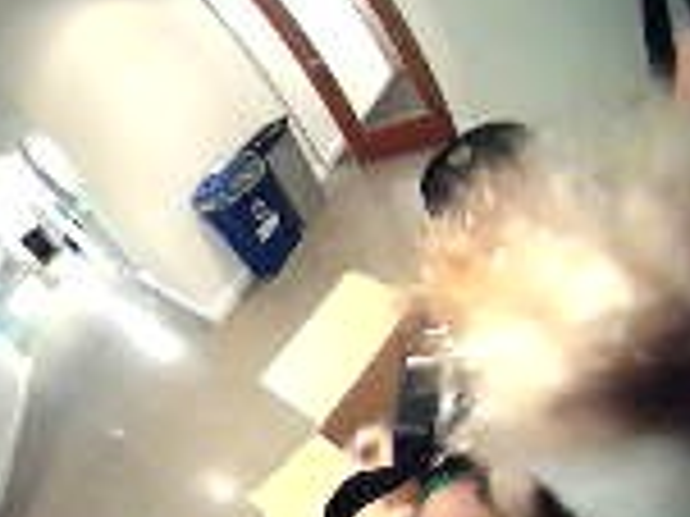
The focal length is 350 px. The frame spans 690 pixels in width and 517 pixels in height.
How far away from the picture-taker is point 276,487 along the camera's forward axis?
0.307 meters

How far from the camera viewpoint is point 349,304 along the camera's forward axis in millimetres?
460

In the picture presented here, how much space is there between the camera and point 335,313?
0.453 metres

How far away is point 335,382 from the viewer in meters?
0.391

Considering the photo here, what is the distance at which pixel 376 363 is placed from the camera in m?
0.413
